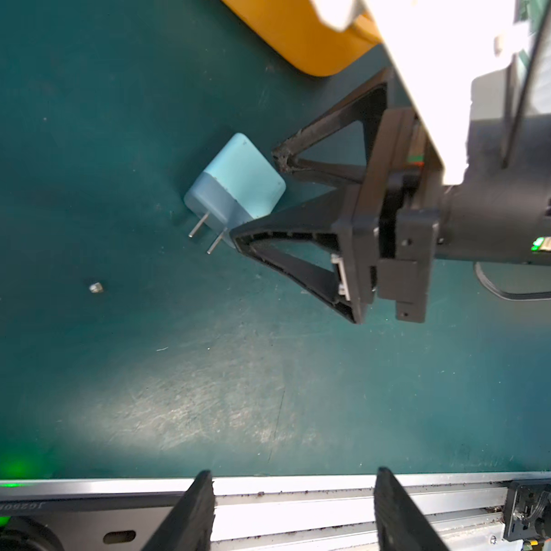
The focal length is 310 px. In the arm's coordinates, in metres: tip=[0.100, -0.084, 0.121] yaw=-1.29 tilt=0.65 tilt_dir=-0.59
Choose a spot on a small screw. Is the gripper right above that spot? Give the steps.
Small screw: pixel (95, 287)
Spot straight below the gripper: (204, 369)
Gap right in the picture ≈ -0.056 m
Gap up in the picture ≈ 0.049 m
Picture right, in the arm's axes = (cos(yaw), sin(yaw)) = (cos(-1.29), sin(-1.29)) = (0.277, -0.961)
Picture up, in the arm's axes = (-sin(yaw), cos(yaw)) = (0.961, 0.277)
Move = gap right * picture right + gap up * picture up = -0.056 * (0.277, -0.961) + 0.049 * (0.961, 0.277) = (0.032, 0.067) m
Goal = tip + move = (0.100, -0.084) + (0.032, 0.067) = (0.132, -0.017) m
Distance to move = sqrt(0.032^2 + 0.067^2) = 0.074 m
Lined up (within 0.02 m)? 0.074 >= 0.02, so no
